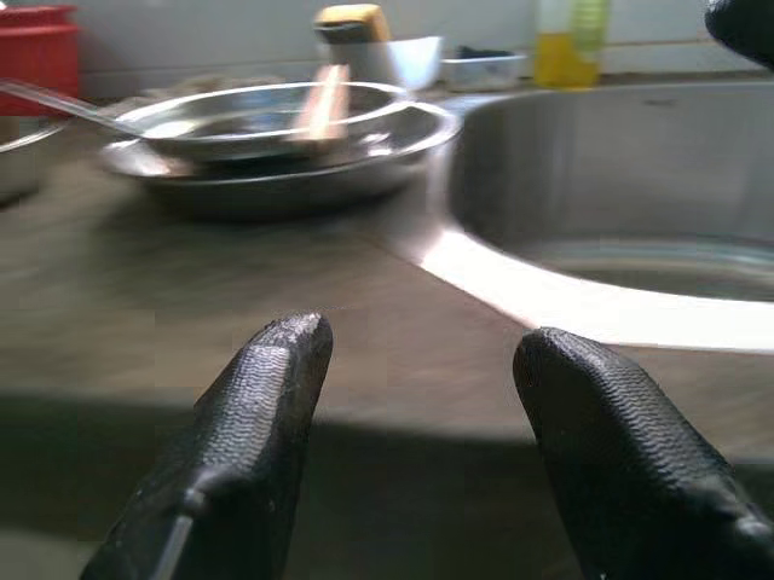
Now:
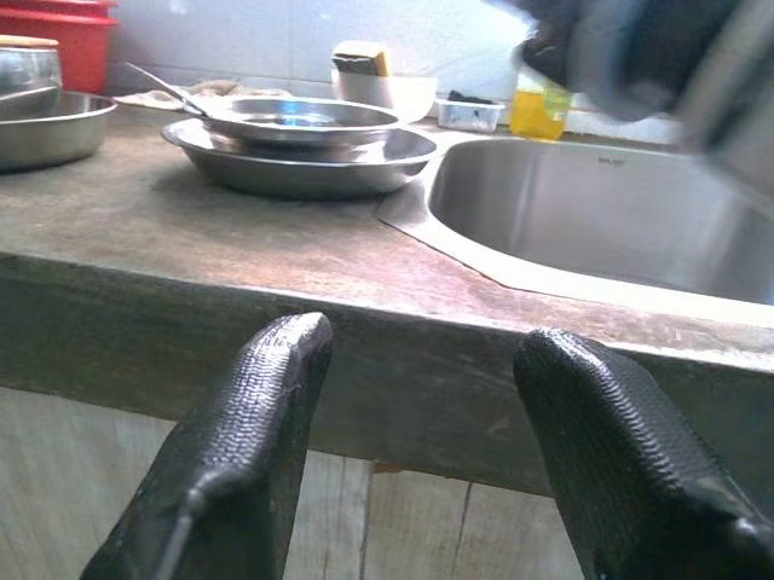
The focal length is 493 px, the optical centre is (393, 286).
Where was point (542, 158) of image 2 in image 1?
[576, 112]
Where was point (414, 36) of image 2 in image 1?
out of view
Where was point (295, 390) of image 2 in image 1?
on the gripper
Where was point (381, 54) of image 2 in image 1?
[373, 16]
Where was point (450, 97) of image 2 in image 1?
[460, 54]
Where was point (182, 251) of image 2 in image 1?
[94, 336]
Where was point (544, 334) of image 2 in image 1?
on the gripper
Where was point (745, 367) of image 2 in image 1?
out of view
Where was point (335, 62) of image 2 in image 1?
[322, 33]
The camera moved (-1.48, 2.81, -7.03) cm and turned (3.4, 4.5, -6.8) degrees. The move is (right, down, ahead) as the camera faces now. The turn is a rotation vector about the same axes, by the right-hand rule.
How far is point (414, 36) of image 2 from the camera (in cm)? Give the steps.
Match in image 1: out of view, so can't triangulate
Estimated depth ≈ 65.6 cm
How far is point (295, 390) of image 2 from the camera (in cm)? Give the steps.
Match in image 1: it moves with the camera, so can't triangulate
Estimated depth ≈ 7.2 cm
